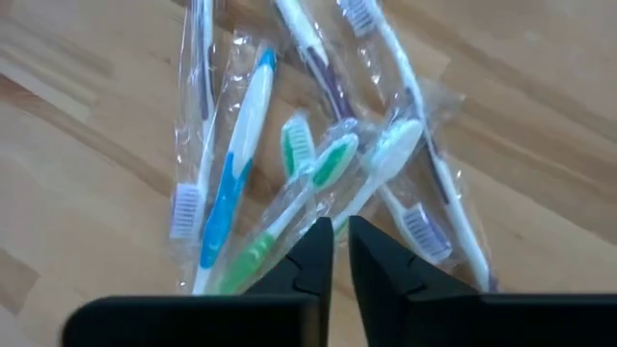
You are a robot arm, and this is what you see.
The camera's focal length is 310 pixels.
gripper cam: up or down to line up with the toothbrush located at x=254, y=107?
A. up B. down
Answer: A
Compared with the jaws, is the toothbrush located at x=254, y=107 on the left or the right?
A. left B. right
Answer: A
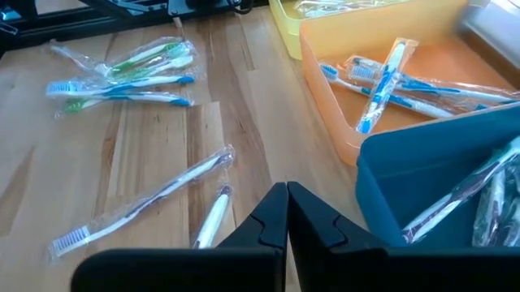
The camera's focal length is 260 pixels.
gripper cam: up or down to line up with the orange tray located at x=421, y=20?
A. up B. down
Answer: A
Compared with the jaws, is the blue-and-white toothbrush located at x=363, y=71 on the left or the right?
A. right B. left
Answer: A
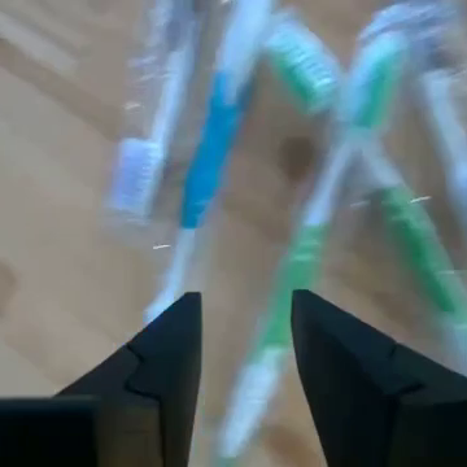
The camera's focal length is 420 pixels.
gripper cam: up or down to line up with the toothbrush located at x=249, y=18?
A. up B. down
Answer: A
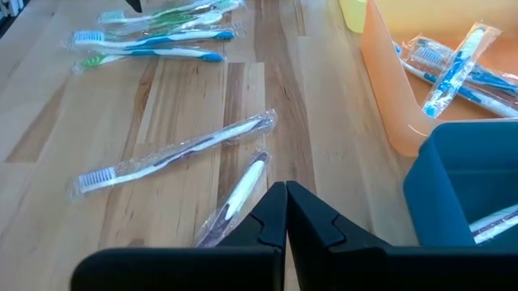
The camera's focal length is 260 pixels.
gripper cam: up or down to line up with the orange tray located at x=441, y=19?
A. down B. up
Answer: B
